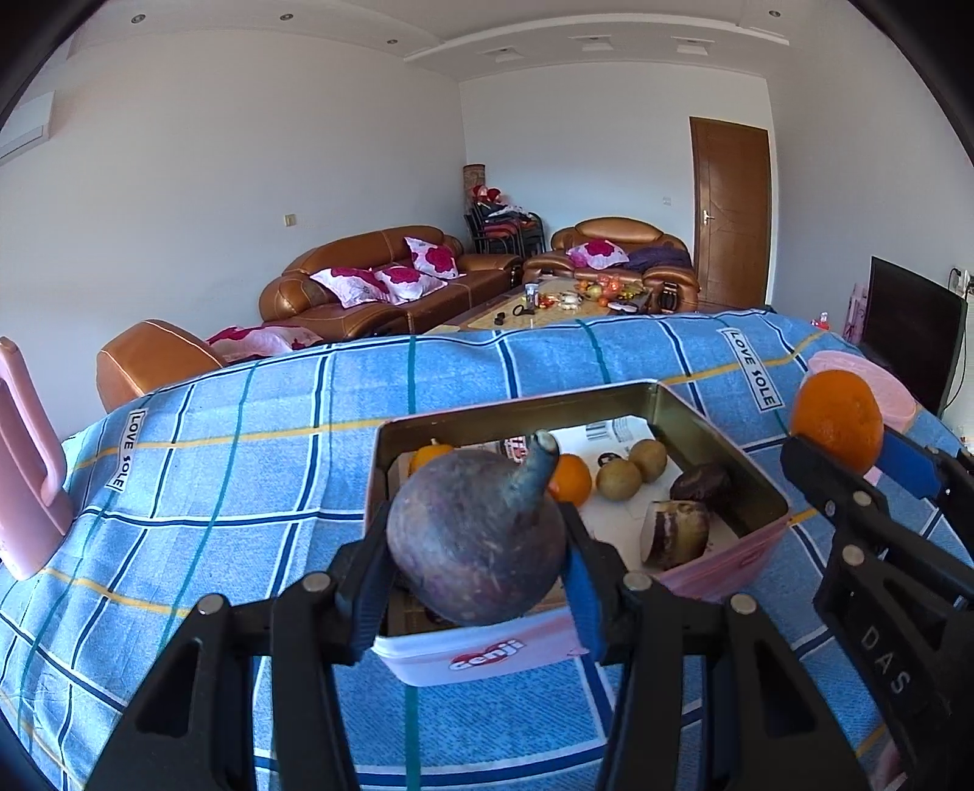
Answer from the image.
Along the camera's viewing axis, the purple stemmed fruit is 3 inches out.
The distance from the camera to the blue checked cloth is 9 inches.
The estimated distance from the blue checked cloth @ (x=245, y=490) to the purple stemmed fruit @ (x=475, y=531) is 9 inches.
